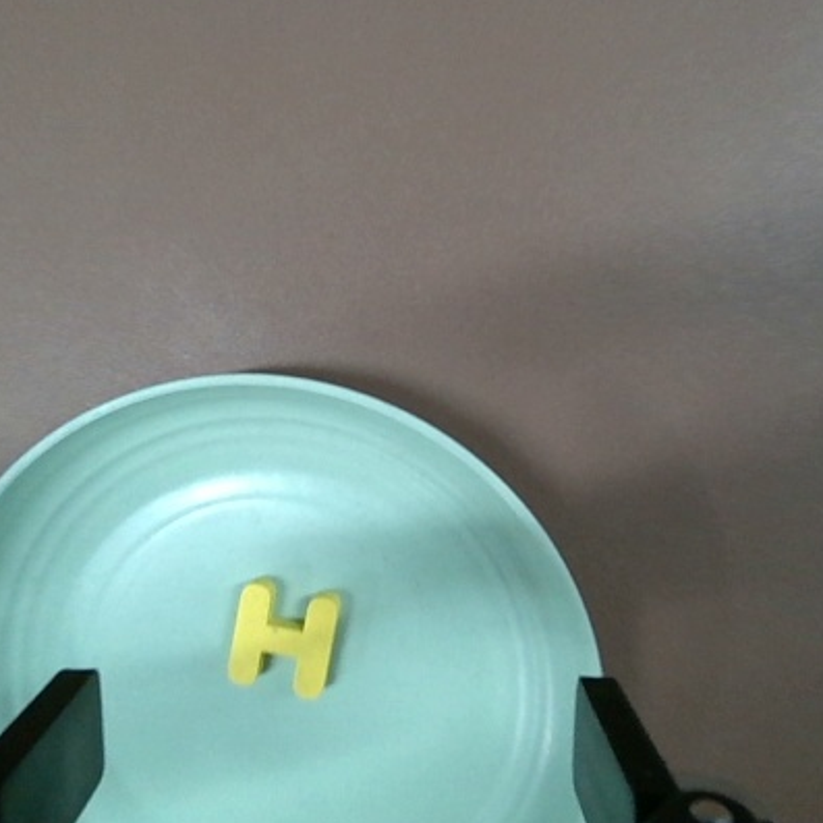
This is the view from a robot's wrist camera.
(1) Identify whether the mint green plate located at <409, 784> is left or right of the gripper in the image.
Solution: Right, no doubt.
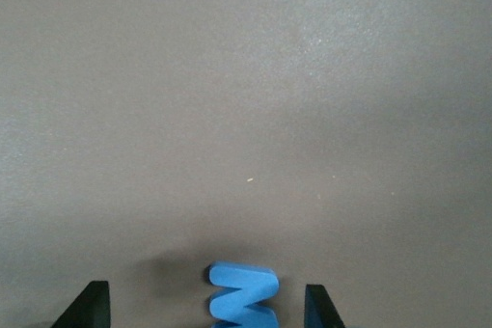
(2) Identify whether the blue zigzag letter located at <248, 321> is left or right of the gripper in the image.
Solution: Right, no doubt.
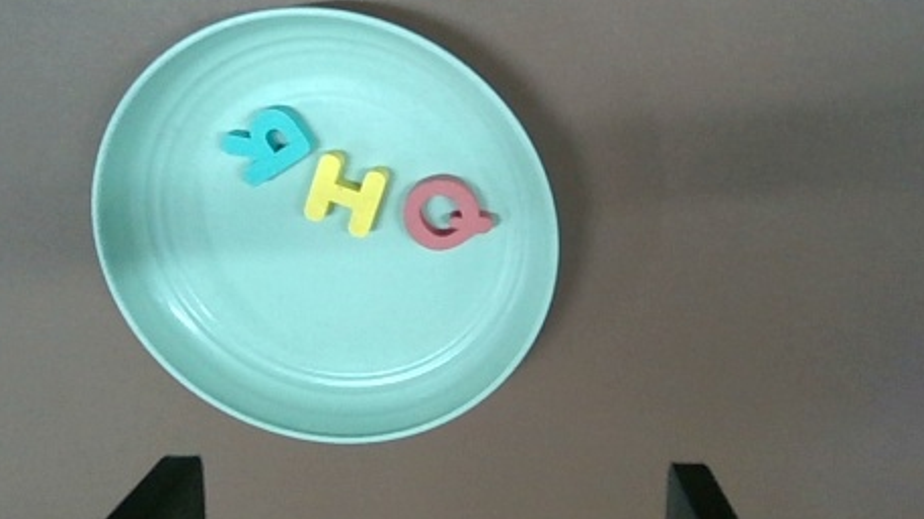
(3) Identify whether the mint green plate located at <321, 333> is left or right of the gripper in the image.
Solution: Left, no doubt.
